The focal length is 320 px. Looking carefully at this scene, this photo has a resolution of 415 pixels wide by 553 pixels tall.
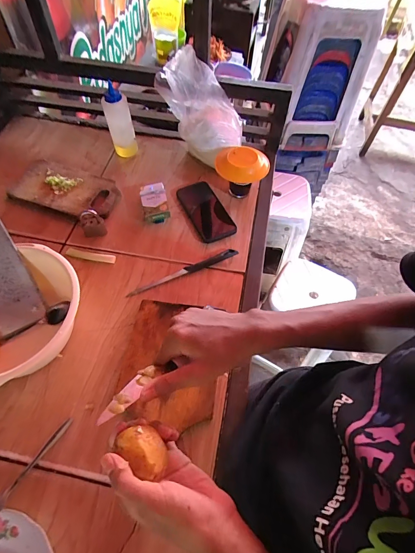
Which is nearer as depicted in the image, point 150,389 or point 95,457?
point 150,389

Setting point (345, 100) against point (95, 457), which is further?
point (345, 100)

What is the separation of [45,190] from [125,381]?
514 mm

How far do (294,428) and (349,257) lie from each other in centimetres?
169.2

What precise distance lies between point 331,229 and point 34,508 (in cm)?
197.0

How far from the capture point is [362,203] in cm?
216.5

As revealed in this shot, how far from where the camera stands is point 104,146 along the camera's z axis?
0.865 m

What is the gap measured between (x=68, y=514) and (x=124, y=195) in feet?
2.048

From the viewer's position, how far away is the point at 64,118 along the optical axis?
3.106ft

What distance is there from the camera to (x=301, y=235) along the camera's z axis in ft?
4.103

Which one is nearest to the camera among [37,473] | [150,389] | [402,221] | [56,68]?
[150,389]

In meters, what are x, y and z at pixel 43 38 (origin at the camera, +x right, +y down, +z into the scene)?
(-0.385, -0.556, 0.736)

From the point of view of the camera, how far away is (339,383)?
0.311 m

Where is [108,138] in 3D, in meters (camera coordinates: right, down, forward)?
(-0.274, -0.381, 0.869)

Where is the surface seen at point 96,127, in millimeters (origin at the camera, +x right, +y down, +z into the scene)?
(-321, -429, 908)

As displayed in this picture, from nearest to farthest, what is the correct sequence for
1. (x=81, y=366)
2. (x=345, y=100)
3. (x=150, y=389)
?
(x=150, y=389) < (x=81, y=366) < (x=345, y=100)

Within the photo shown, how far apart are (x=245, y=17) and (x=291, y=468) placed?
245.5cm

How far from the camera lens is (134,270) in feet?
2.166

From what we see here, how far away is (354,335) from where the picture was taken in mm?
373

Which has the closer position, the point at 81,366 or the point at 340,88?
the point at 81,366

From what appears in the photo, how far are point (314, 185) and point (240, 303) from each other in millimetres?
1153

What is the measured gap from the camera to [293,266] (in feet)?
3.882

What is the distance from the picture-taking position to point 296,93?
1.166 meters
